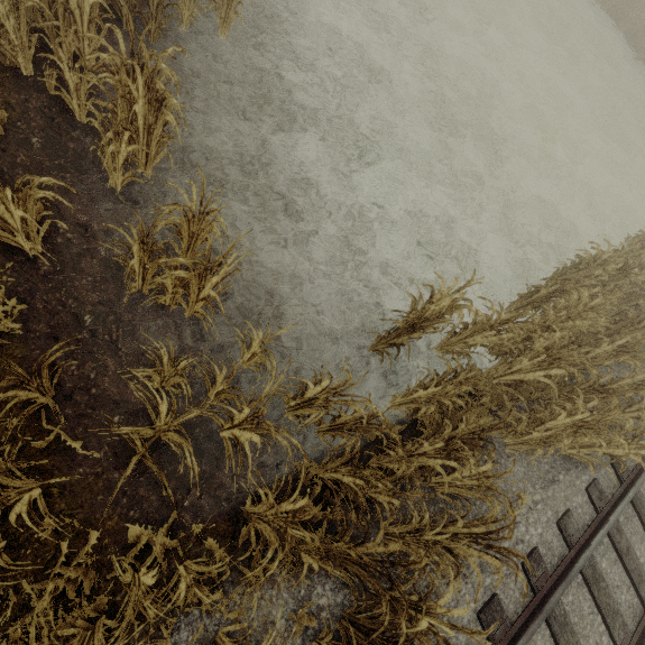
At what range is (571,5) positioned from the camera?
19.8 metres

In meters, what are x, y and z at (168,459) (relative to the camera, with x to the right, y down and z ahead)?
(-1.78, 1.59, 4.22)

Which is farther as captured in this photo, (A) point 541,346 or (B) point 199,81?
(B) point 199,81

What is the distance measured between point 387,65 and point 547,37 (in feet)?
44.2

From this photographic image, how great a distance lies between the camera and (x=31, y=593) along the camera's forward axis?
122 inches

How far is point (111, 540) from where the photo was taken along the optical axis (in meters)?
3.75

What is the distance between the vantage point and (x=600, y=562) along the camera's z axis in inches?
225

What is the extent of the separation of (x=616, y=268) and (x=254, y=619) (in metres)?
9.98

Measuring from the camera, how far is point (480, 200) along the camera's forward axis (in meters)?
9.19

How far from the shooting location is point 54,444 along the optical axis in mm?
3793

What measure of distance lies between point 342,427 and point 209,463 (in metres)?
1.68

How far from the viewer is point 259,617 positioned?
367 cm

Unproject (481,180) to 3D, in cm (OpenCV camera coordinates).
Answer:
(429, -384, 954)

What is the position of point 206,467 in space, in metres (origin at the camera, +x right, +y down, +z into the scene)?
(-1.39, 1.74, 4.37)

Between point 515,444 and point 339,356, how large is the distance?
3.14m

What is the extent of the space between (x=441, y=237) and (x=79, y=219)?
21.9 feet

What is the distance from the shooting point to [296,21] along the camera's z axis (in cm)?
796

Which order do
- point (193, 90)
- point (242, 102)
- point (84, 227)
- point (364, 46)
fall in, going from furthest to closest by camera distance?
1. point (364, 46)
2. point (242, 102)
3. point (193, 90)
4. point (84, 227)

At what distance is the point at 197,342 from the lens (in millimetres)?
4803

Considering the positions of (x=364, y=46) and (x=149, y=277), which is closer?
(x=149, y=277)

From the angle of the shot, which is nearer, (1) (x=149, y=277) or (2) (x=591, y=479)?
(1) (x=149, y=277)

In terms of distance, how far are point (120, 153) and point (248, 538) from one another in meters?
4.81

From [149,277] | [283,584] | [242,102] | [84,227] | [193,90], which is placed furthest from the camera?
[242,102]
